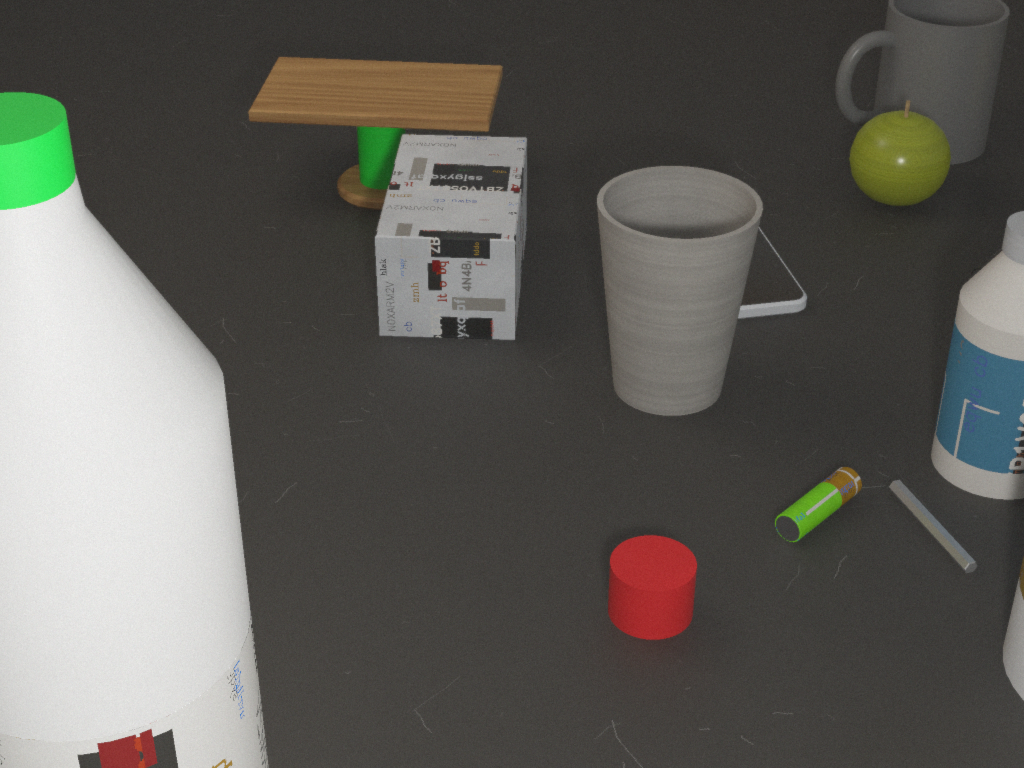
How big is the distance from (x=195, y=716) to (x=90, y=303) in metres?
0.12

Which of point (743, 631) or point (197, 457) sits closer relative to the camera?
point (197, 457)

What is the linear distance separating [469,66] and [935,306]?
325 millimetres

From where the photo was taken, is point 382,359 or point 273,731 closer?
point 273,731

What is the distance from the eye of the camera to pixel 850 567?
721mm

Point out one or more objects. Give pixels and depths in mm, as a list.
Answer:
- box (453, 238): 846 mm

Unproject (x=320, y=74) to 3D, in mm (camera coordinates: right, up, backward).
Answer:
(-119, 192, -1005)

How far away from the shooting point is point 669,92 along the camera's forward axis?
1.16 metres

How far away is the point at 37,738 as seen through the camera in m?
0.42

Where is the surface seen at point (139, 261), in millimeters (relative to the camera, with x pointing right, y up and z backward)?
(-218, 72, -951)

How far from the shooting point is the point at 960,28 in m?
1.01

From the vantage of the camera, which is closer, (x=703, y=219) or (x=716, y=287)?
(x=716, y=287)

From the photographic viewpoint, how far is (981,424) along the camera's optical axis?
0.75 m

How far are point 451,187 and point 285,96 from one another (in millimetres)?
147

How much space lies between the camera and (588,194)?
3.360 ft

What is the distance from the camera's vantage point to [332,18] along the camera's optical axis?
1.28 m

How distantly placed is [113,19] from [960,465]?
799 millimetres

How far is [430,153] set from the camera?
3.053 feet
